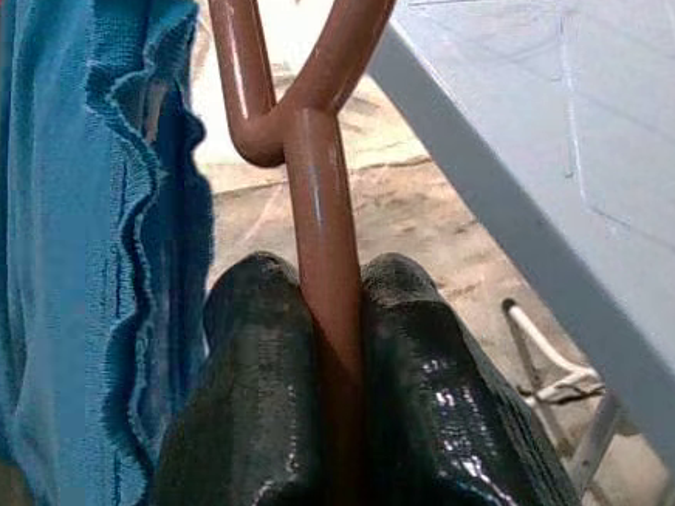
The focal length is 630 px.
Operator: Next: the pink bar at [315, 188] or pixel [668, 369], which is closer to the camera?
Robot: The pink bar at [315, 188]
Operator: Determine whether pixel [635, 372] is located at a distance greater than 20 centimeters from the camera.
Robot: Yes
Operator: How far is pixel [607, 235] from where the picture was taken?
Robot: About 35.8 centimeters
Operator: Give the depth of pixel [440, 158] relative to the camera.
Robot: About 40.3 centimeters
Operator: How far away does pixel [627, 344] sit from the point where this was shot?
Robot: About 32.7 centimeters
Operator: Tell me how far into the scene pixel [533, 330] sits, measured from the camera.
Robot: About 122.1 centimeters
